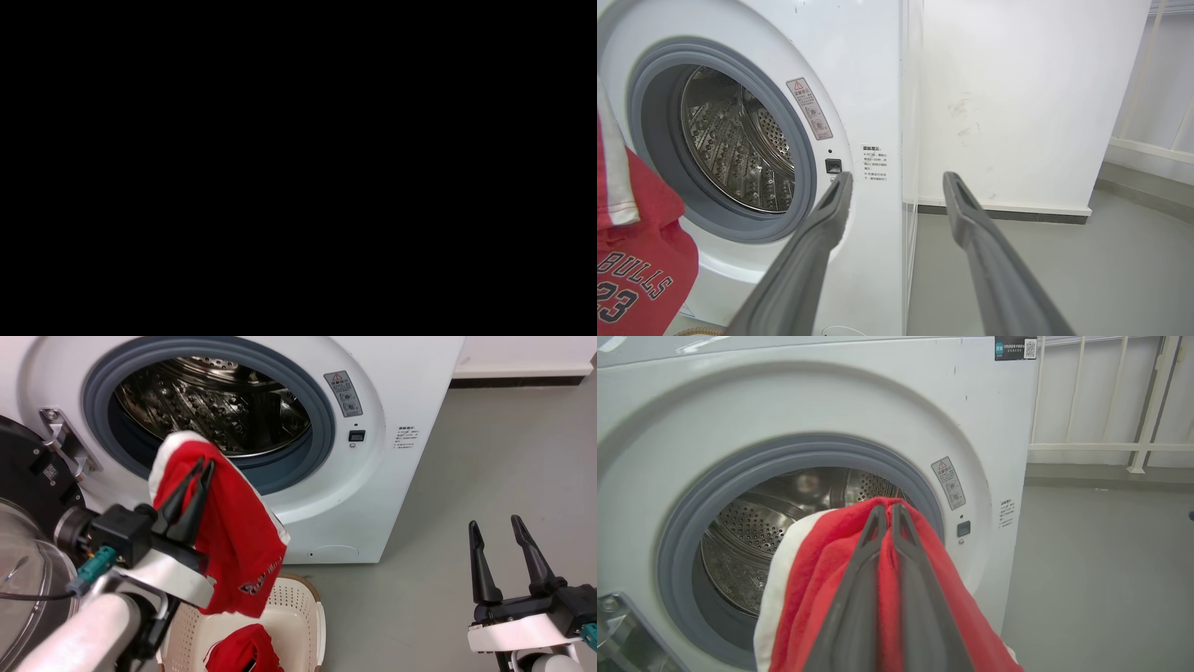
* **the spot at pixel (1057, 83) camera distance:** 0.75 metres
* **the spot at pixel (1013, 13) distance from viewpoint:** 0.69 metres
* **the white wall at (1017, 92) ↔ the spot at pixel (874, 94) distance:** 0.70 metres
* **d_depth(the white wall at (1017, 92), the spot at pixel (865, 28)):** 0.55 metres
